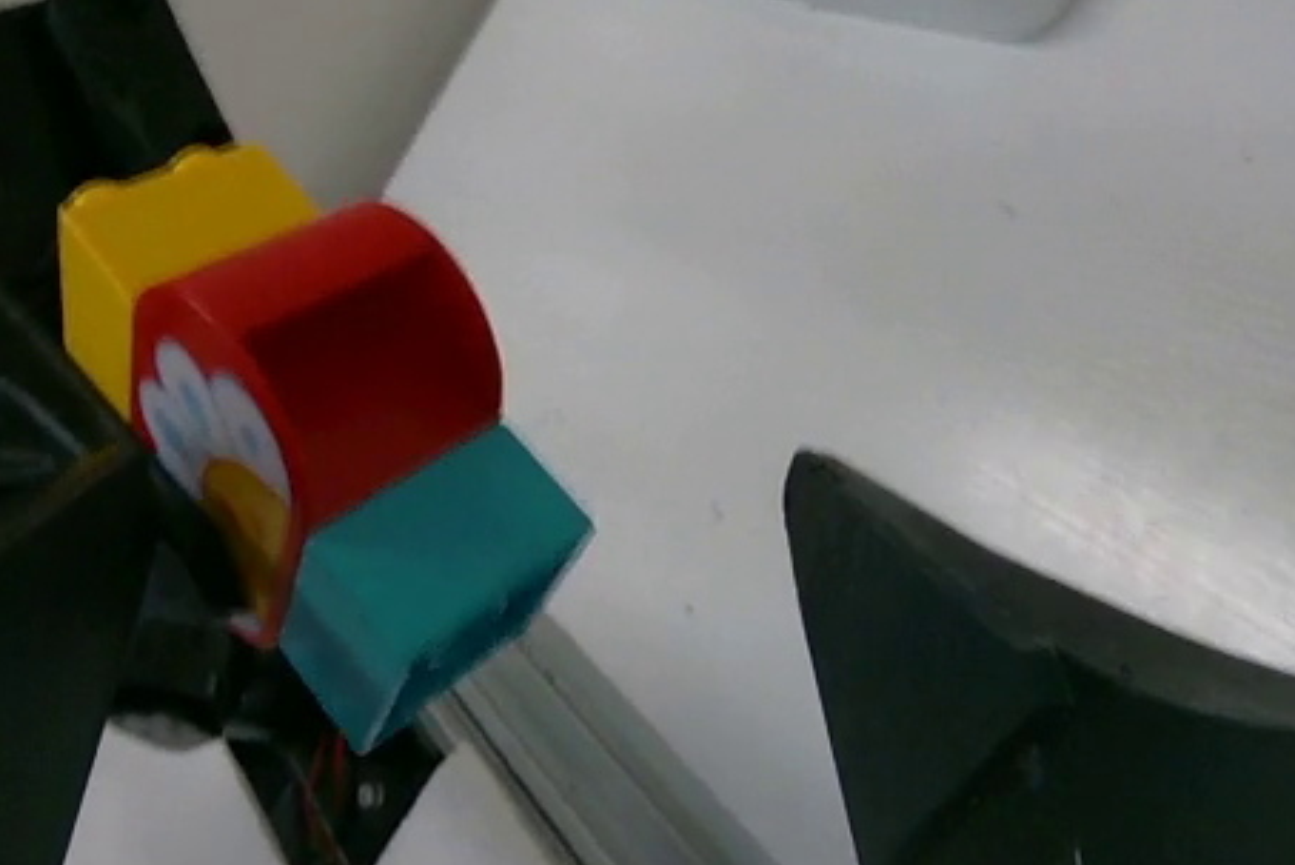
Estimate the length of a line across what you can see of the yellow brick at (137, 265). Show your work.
Actual span: about 3.9 cm
Edge pixels: (66, 342), (249, 146)
Span in pixels = sqrt((249 - 66)^2 + (342 - 146)^2) = 268 px
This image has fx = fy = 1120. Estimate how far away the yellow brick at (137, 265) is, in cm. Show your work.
Distance from the camera = focal length * actual span / span in pixels = 1120 * 3.9 / 268 = 16.3 cm
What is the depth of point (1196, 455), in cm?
33.2
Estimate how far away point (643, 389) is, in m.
0.510
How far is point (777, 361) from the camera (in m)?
0.462
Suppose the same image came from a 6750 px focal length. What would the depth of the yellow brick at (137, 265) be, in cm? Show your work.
Distance from the camera = focal length * actual span / span in pixels = 6750 * 3.9 / 268 = 98.2 cm
